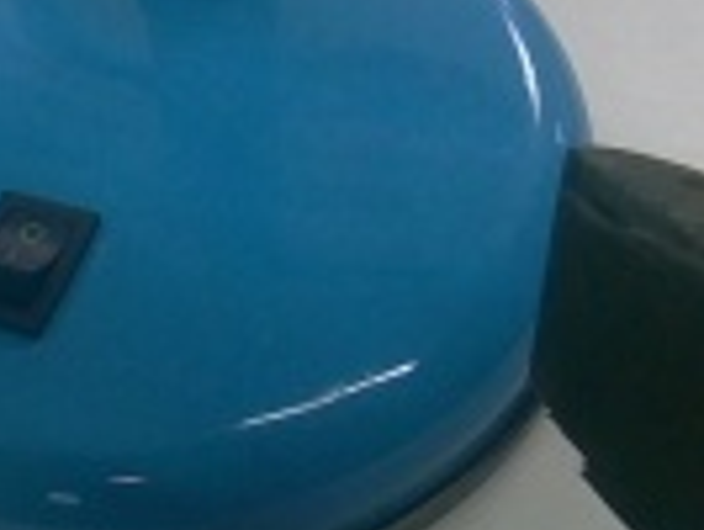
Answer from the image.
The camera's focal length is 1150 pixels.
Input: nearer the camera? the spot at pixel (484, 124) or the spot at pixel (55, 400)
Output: The spot at pixel (55, 400)
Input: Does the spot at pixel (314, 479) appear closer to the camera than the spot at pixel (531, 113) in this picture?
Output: Yes
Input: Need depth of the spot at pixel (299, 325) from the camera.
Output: 0.152 metres
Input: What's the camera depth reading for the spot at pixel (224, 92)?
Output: 0.175 metres
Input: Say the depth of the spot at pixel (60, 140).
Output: 0.166 metres
